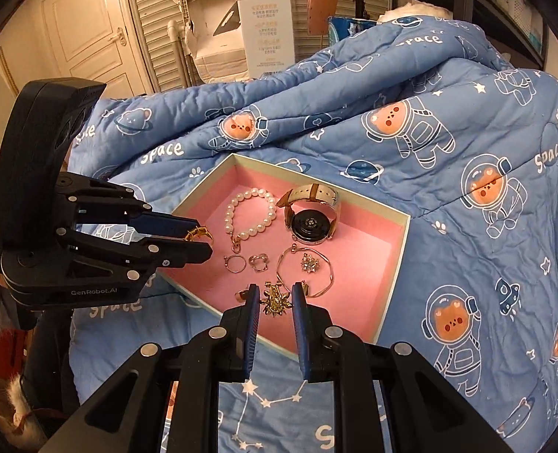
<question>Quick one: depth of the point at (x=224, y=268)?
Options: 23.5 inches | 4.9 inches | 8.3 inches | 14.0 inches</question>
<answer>8.3 inches</answer>
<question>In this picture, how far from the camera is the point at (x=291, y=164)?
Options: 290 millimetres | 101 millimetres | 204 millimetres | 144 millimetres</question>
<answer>290 millimetres</answer>
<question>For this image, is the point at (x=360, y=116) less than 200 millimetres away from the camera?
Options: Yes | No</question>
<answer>No</answer>
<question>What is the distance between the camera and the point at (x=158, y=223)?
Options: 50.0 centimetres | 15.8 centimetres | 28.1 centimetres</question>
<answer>15.8 centimetres</answer>
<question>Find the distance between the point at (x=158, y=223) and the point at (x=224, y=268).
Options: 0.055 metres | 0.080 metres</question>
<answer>0.080 metres</answer>
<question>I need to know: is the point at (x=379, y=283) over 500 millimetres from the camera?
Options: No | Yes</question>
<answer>No</answer>
